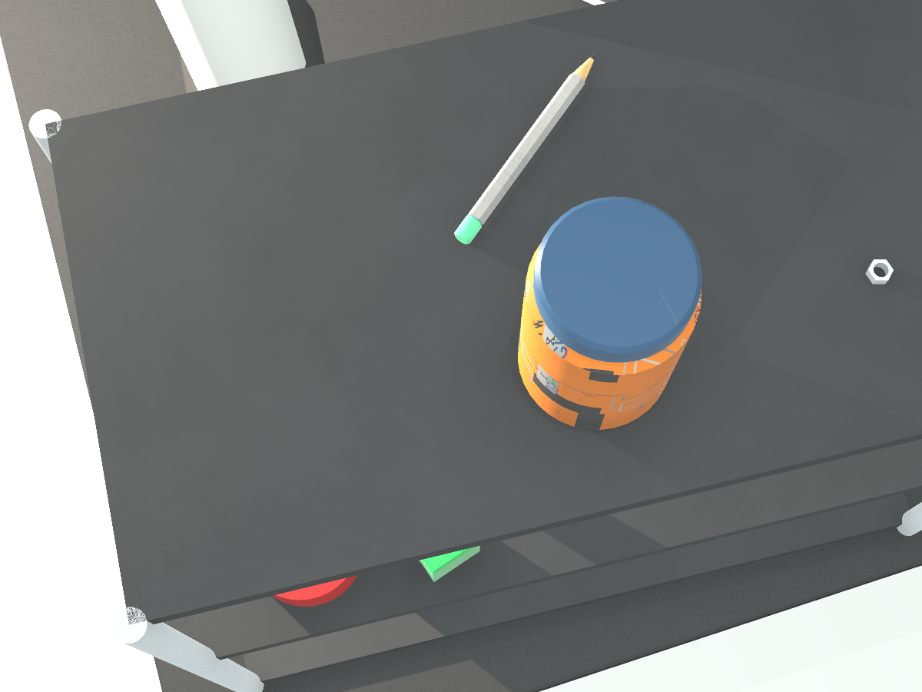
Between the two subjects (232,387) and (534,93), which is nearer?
(232,387)

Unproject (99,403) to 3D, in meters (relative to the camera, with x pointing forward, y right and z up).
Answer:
(0.604, -0.156, -0.025)

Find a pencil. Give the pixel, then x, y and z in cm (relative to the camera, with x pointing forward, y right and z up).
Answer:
(522,154), at (63.0, 2.8, 8.6)

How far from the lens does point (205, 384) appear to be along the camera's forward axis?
606mm

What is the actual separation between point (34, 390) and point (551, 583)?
94.8 centimetres

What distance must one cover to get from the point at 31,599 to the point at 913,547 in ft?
3.410

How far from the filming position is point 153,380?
60.7 centimetres

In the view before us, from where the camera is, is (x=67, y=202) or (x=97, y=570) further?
(x=97, y=570)

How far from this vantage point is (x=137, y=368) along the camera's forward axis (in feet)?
1.996

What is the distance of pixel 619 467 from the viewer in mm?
595

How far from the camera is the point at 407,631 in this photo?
0.904 metres

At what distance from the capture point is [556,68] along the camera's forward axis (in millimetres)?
652

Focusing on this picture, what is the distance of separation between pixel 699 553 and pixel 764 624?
709 mm

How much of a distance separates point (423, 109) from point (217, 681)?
34.1cm

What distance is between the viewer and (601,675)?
156.4 centimetres

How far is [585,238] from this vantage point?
1.673 ft

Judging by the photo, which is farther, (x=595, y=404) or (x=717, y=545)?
(x=717, y=545)

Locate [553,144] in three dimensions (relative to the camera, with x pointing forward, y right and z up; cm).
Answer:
(64.0, 4.2, 9.2)
